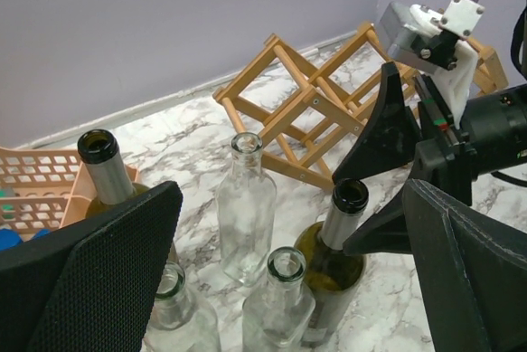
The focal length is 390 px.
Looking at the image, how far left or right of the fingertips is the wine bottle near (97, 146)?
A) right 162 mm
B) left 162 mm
B
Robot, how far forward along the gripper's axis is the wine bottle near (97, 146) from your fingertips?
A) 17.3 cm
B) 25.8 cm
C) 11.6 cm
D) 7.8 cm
C
